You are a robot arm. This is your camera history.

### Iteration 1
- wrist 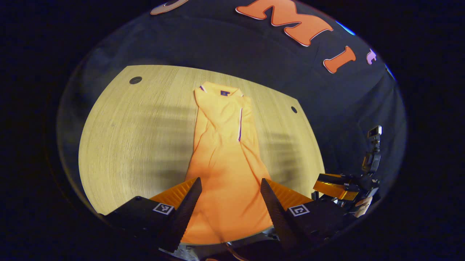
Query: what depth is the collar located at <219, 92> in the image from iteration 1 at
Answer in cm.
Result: about 46.0 cm

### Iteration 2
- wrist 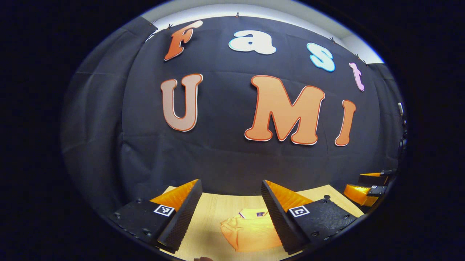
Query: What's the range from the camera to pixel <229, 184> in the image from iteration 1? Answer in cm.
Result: about 29.2 cm
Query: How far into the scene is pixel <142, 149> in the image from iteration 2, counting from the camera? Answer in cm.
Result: about 55.7 cm
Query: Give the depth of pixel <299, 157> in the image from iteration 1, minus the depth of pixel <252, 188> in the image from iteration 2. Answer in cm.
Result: -11.3 cm
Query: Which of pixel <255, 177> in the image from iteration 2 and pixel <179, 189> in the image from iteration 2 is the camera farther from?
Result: pixel <255, 177> in the image from iteration 2
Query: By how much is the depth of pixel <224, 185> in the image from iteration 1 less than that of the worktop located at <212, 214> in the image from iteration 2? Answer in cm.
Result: 14.6 cm
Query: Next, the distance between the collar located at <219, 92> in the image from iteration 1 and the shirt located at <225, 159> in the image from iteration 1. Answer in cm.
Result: about 31.4 cm
